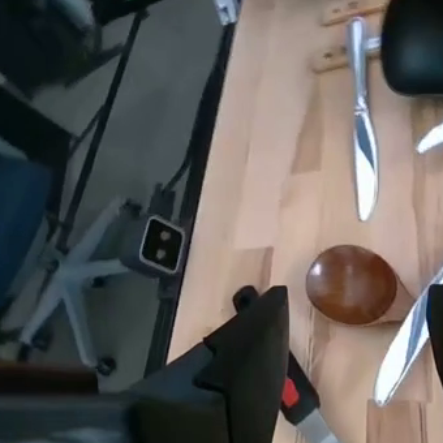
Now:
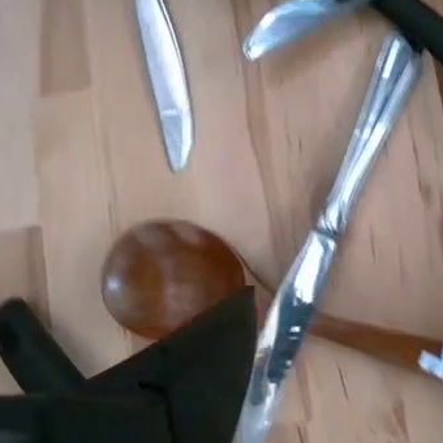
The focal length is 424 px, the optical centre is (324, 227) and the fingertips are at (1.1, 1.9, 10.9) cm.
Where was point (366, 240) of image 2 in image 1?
out of view
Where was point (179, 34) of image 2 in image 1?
[377, 141]
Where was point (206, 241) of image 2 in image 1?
[375, 259]
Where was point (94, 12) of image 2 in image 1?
[329, 128]
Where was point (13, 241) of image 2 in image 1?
[256, 255]
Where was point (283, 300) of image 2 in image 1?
[418, 306]
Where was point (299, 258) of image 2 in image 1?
[435, 278]
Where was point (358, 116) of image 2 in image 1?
out of view
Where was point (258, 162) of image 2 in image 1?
[416, 217]
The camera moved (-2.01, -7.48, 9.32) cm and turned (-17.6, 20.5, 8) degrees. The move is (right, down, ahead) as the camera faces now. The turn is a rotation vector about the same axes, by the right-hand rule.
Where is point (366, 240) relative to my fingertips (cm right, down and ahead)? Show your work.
In image 1: out of view, so can't triangulate
Estimated depth ~ 21.0 cm
Right of the camera = (x - centre x) * depth / focal length = (366 - 324) * 21.0 / 424 = 2.1 cm
Down from the camera = (y - centre y) * depth / focal length = (240 - 227) * 21.0 / 424 = 0.6 cm
Offset = (right, down, depth) - fingertips = (2.1, 0.6, 21.0) - (1.1, 1.9, 10.9) = (1.0, -1.3, 10.1) cm
Is that point where the fingertips would close? no
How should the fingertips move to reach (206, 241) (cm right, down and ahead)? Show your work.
In image 1: (375, 259)
Lens distortion: small
Without the rotation = (375, 259) rotated by (17.6, -20.5, -8) degrees = (214, 128)
Disparity in y = 128 - 241 = -113 px
Pixels from centre = 128 - 227 = -99 px
Depth = (focal length * move down - pixels from centre * move ahead) / disparity = (424 * (-7.48) - (-99) * 9.32) / (-113) = (-3171.52 - (-922.68)) / (-113) = -2248.84 / (-113) = 19.9 cm
Right of the camera = (x - centre x) * depth / focal length = (206 - 324) * 19.9 / 424 = -5.5 cm
Down from the camera = (y - centre y) * depth / focal length = (241 - 227) * 19.9 / 424 = 0.7 cm
Offset = (right, down, depth) - fingertips = (-5.5, 0.7, 19.9) - (1.1, 1.9, 10.9) = (-6.6, -1.2, 9.0) cm
Is that point where the fingertips would close? no
